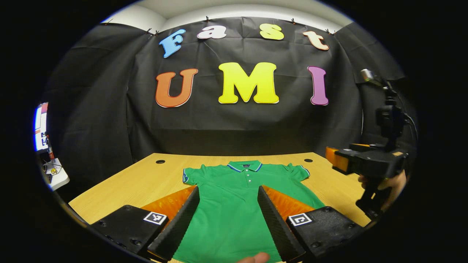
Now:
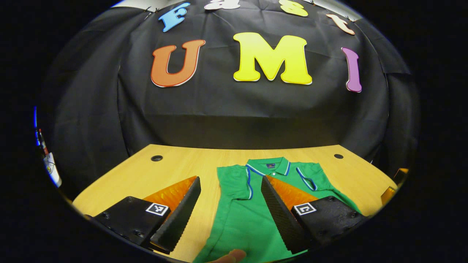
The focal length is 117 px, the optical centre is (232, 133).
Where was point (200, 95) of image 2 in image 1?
[194, 115]
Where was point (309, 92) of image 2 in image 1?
[276, 109]
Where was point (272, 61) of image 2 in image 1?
[247, 86]
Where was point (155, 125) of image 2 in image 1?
[159, 136]
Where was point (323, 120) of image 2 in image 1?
[292, 130]
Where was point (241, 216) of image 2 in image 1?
[219, 193]
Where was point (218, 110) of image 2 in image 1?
[206, 126]
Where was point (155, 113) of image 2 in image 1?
[159, 127]
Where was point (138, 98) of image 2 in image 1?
[144, 114]
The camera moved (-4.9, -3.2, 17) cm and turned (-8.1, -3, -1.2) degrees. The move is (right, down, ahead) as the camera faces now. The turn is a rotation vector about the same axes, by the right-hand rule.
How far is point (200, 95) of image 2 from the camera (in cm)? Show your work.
In image 1: (194, 115)
Lens distortion: too large to triangulate
Depth: about 45.1 cm
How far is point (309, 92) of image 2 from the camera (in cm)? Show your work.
In image 1: (276, 109)
Lens distortion: too large to triangulate
Depth: about 42.8 cm
